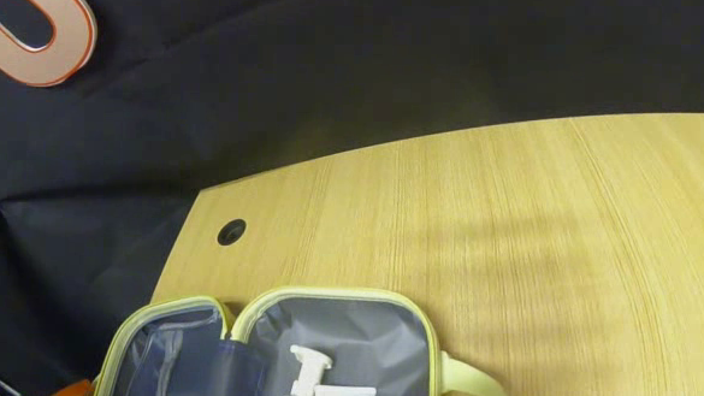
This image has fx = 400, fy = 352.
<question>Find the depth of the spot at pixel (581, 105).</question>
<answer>Looks like 50.8 cm.</answer>
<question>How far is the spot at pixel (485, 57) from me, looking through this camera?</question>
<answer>45.1 cm or so.</answer>
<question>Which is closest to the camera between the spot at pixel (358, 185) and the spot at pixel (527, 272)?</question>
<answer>Going with the spot at pixel (527, 272).</answer>
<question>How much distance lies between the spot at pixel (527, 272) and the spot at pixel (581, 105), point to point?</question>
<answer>Close to 32.7 cm.</answer>
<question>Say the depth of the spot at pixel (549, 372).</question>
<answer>30.1 cm from the camera.</answer>
